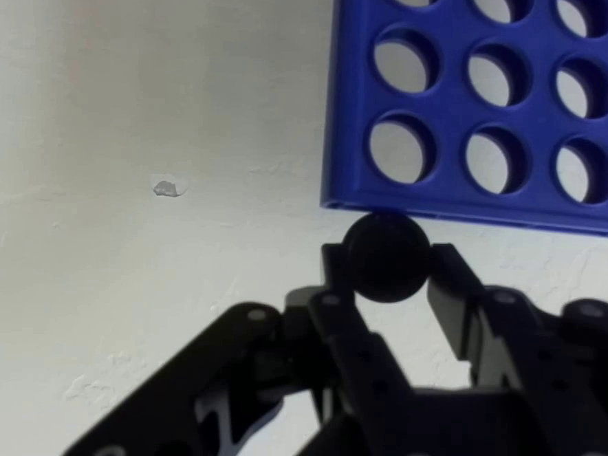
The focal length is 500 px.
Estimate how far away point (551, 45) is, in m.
0.18
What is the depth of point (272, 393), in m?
0.12
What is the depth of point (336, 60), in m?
0.17
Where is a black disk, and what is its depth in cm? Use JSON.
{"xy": [387, 257], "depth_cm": 16.5}
